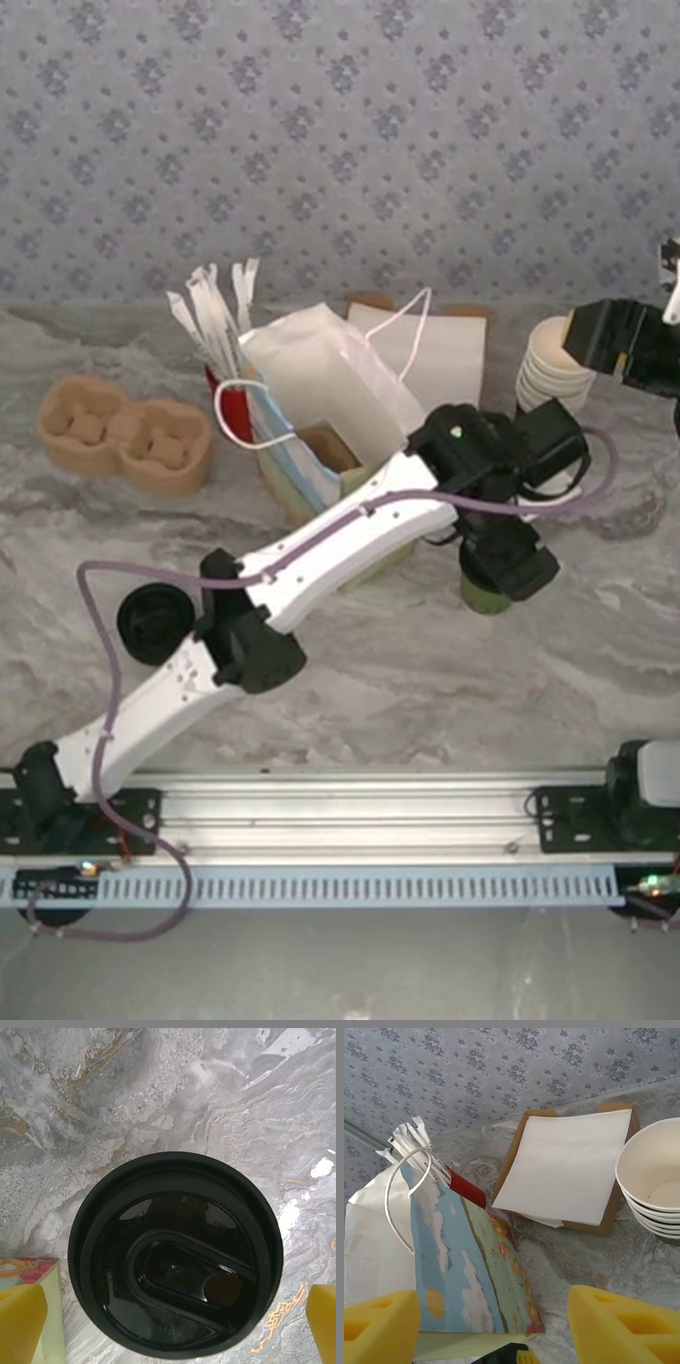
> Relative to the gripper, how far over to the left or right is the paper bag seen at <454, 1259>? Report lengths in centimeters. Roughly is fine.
4 cm to the left
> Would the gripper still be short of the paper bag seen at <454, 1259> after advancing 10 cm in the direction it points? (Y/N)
Y
